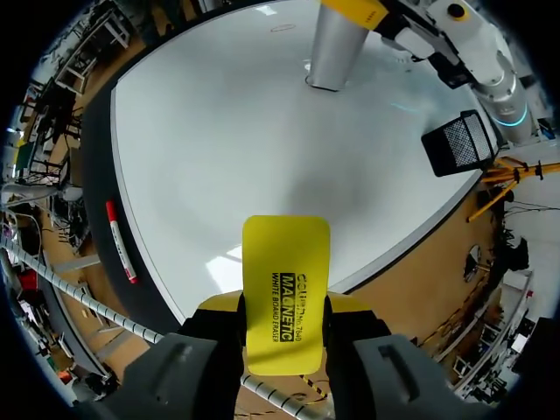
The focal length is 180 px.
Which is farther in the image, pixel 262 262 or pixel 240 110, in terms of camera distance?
pixel 240 110

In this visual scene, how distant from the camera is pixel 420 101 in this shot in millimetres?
214

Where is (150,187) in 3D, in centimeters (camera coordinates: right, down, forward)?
(-19.1, -3.8, 21.2)

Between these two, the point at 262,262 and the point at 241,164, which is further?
the point at 241,164

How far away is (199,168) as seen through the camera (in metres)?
0.212

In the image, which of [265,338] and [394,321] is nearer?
[265,338]

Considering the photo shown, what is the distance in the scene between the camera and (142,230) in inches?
8.34

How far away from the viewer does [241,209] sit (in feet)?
0.701

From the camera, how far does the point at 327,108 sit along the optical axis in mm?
213

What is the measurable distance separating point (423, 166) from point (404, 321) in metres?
0.257

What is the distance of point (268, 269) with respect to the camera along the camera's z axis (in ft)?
0.299

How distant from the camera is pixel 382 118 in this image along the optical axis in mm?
214

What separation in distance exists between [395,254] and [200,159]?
0.952 ft

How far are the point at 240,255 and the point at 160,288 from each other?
0.144 metres

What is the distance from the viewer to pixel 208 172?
0.213 metres

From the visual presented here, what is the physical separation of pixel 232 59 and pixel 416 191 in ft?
1.148

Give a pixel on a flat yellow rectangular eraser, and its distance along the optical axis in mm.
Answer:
(286, 263), 92 mm

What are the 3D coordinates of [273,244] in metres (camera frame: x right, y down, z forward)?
(-0.006, 0.016, 0.094)
